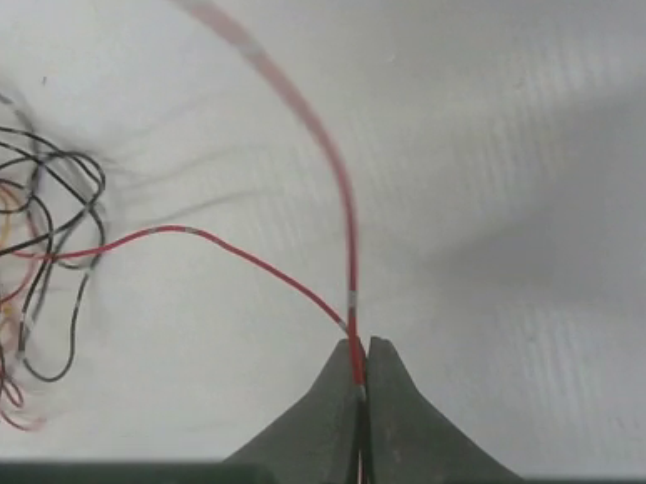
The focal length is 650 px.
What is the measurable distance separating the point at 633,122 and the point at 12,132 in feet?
0.72

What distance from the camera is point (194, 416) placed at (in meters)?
0.25

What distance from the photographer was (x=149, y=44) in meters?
0.22

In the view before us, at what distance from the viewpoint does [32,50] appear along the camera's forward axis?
246mm

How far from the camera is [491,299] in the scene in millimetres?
187

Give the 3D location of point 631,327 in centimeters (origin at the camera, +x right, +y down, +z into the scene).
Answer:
(8.5, 2.3, 17.0)

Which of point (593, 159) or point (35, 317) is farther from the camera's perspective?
point (35, 317)

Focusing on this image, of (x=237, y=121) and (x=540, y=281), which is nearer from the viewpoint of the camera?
(x=540, y=281)

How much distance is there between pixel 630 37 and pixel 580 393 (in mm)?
96

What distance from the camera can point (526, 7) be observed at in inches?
6.55

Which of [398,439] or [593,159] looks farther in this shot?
[593,159]

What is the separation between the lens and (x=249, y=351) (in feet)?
0.76

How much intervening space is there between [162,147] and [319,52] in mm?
68

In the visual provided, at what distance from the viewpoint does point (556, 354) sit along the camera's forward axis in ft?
0.59

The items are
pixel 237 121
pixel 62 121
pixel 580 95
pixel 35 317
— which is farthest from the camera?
pixel 35 317

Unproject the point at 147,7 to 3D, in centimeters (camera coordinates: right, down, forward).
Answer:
(-5.6, -7.6, 21.9)

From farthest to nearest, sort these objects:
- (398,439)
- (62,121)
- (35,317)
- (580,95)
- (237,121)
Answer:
(35,317) > (62,121) > (237,121) > (580,95) > (398,439)

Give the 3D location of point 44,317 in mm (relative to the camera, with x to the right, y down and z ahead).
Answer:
(-114, 31, 276)

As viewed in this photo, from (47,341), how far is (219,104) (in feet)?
0.44

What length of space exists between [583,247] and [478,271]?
3.0 cm

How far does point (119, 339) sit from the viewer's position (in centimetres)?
26.0

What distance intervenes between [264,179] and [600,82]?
4.10 inches

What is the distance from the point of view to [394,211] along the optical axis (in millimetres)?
195
